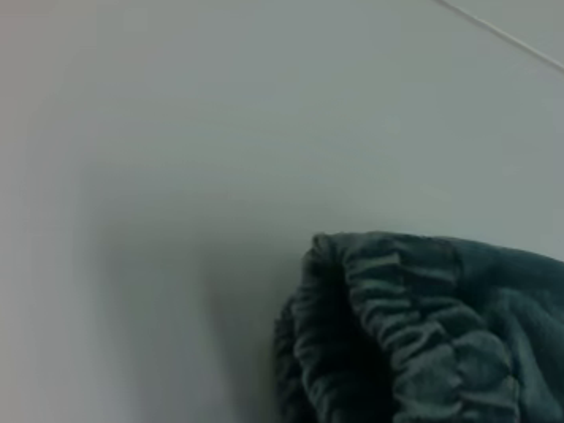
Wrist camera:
Q: Could you estimate how far the spot at (24, 76) is from the camera?
(A) 124 mm
(B) 458 mm
(C) 238 mm
A: C
Q: please estimate depth for the spot at (358, 167)
(A) 548 mm
(B) 300 mm
(C) 90 mm
(D) 164 mm
A: B
Q: Can you tell how far the spot at (350, 182) is from the camera?
(A) 640 mm
(B) 293 mm
A: B
Q: Estimate the distance from the camera to the spot at (171, 300).
(A) 226 mm
(B) 100 mm
(C) 150 mm
(D) 341 mm
A: A
Q: How far from the camera would you say the spot at (217, 46) is?
(A) 166 mm
(B) 291 mm
A: B
Q: What's the camera depth reading for the spot at (390, 122)?
(A) 324 mm
(B) 222 mm
A: A
Q: Guess how far the spot at (233, 53) is from the lens.
(A) 294 mm
(B) 545 mm
A: A
Q: How far off is the spot at (233, 53) from the spot at (24, 76)?
(A) 75 mm
(B) 283 mm
(C) 145 mm
A: A
